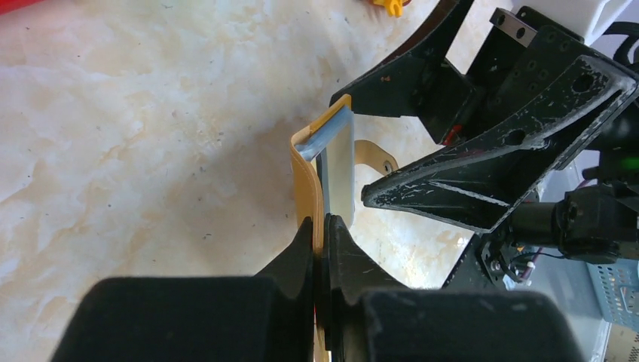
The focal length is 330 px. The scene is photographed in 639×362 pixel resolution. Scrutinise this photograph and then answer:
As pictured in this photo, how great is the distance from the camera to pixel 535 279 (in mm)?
536

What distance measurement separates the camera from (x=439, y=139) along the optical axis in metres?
0.244

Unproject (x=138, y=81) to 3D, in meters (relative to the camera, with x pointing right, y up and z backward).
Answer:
(-0.113, 0.060, -0.195)

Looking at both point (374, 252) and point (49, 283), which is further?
point (374, 252)

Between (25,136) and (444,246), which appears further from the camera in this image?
(444,246)

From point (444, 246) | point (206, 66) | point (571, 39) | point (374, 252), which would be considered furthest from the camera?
point (444, 246)

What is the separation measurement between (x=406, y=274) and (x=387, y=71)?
0.692 ft

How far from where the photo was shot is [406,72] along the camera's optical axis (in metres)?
0.237

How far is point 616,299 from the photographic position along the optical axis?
0.685 metres

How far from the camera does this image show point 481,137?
0.161 meters

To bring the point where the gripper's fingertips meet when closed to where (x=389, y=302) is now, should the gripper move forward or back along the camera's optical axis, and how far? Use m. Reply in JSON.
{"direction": "back", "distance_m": 0.117}

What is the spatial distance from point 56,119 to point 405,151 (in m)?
0.289

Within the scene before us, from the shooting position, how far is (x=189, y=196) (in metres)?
0.211

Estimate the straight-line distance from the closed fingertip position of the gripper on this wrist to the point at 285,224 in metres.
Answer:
0.110

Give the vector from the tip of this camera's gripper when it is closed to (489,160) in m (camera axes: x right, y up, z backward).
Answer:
(0.087, 0.030, -0.022)

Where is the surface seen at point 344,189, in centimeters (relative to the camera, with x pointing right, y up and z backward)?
(1.3, -0.6, -21.6)

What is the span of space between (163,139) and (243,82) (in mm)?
70

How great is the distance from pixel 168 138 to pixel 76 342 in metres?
0.194

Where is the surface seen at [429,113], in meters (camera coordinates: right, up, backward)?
(0.082, 0.053, -0.255)

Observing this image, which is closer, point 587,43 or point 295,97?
point 587,43

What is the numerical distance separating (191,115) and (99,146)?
56 millimetres

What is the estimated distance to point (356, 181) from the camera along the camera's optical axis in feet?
0.987

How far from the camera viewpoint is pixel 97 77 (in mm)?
182

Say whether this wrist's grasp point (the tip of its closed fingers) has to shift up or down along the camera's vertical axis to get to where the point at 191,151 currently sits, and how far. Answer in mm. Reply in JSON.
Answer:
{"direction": "up", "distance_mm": 38}

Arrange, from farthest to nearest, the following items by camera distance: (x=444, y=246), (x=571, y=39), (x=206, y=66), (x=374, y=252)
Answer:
(x=444, y=246)
(x=374, y=252)
(x=206, y=66)
(x=571, y=39)

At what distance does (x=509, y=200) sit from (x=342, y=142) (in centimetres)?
9.9

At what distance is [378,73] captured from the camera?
0.233 meters
